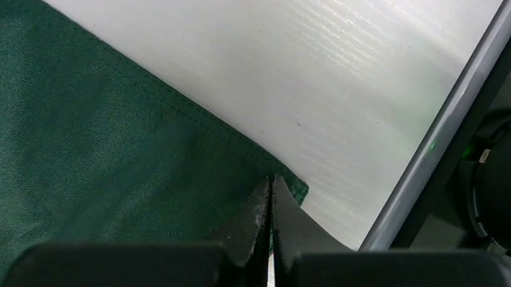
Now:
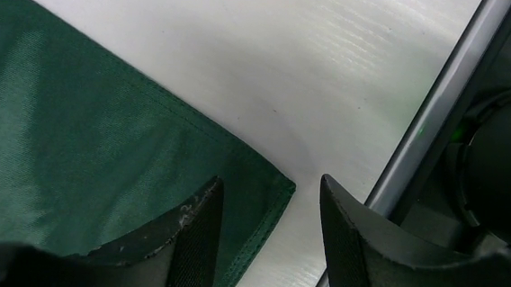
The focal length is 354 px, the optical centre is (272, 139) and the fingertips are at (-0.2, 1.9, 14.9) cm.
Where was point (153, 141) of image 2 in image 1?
[159, 144]
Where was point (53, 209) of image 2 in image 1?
[44, 220]
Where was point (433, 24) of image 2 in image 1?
[447, 44]
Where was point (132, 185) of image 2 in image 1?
[137, 192]
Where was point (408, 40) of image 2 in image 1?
[425, 57]
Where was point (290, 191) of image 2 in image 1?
[302, 193]
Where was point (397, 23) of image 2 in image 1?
[415, 41]
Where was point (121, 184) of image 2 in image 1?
[124, 191]
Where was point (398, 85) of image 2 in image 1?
[414, 101]
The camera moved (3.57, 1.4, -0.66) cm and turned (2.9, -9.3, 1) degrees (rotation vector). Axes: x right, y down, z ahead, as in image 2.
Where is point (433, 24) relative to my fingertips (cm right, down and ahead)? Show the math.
Match in image 1: (447, 44)
Lens distortion: small
Without the rotation = (447, 44) rotated by (-2.9, 9.3, -1) degrees = (521, 51)
Disparity in x = 521 − 433 = 88 px
Pixels from centre = 521 − 272 = 249 px
Depth = (focal length × move right − pixels from centre × move ahead) / disparity = (354 × 3.57 − 249 × (-0.66)) / 88 = (1263.78 − (-164.34)) / 88 = 1428.12 / 88 = 16.2 cm
Right of the camera = (x − centre x) × depth / focal length = (433 − 272) × 16.2 / 354 = 7.4 cm
Down from the camera = (y − centre y) × depth / focal length = (24 − 139) × 16.2 / 354 = -5.3 cm
From the fingertips = (right, down, depth) − fingertips = (7.4, -5.3, 16.2) − (-0.2, 1.9, 14.9) = (7.6, -7.2, 1.3) cm
Between the fingers? no
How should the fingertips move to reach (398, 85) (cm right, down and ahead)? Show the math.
Match in image 1: (414, 101)
Lens distortion: small
Without the rotation = (414, 101) rotated by (-2.9, 9.3, -1) degrees = (485, 113)
Disparity in x = 485 − 398 = 87 px
Pixels from centre = 485 − 272 = 213 px
Depth = (focal length × move right − pixels from centre × move ahead) / disparity = (354 × 3.57 − 213 × (-0.66)) / 87 = (1263.78 − (-140.58)) / 87 = 1404.36 / 87 = 16.1 cm
Right of the camera = (x − centre x) × depth / focal length = (398 − 272) × 16.1 / 354 = 5.7 cm
Down from the camera = (y − centre y) × depth / focal length = (85 − 139) × 16.1 / 354 = -2.5 cm
From the fingertips = (right, down, depth) − fingertips = (5.7, -2.5, 16.1) − (-0.2, 1.9, 14.9) = (5.9, -4.4, 1.2) cm
Between the fingers? no
